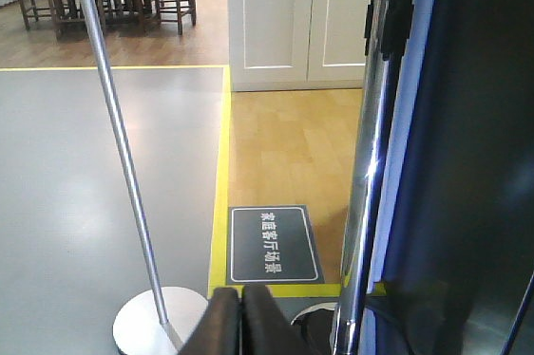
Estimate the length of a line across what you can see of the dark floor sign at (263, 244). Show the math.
True size ≈ 28.8 cm
Endpoints: (229, 244), (314, 244)
Apparent size = 314 - 229 = 85 px
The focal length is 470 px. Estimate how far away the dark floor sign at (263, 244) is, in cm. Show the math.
Depth = focal length × true size / apparent size = 470 × 28.8 / 85 = 159.2 cm
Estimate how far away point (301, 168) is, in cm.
205.0
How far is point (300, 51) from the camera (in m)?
2.823
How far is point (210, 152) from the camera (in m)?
2.208
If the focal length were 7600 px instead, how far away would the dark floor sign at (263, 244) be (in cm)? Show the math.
Depth = focal length × true size / apparent size = 7600 × 28.8 / 85 = 2575.1 cm
